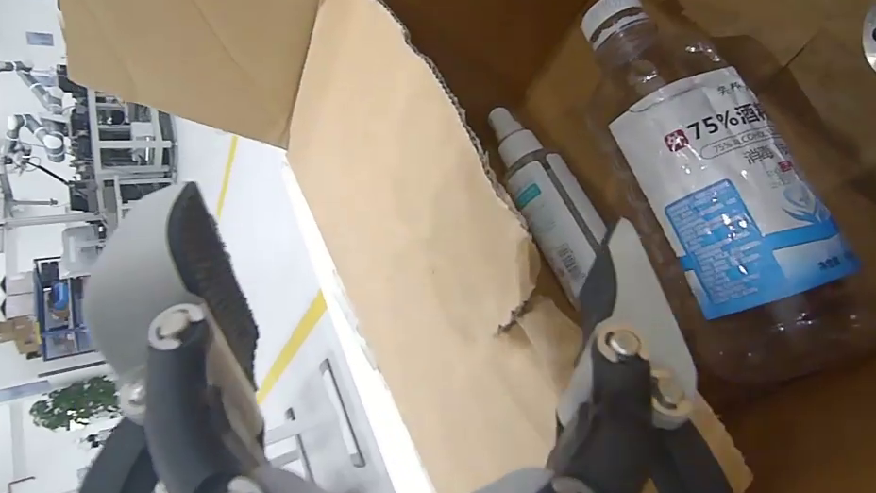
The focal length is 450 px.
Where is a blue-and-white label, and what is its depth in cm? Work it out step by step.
Pixel: (751, 237)
Edges: (676, 82), (786, 297)
Span in pixels = sqrt((786 - 676)^2 + (297 - 82)^2) = 242 px
True span ≈ 9.3 cm
Distance = focal length * true span / span in pixels = 450 * 9.3 / 242 = 17.3 cm
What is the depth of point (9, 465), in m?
4.708
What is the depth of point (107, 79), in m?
0.245
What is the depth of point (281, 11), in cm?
21.5
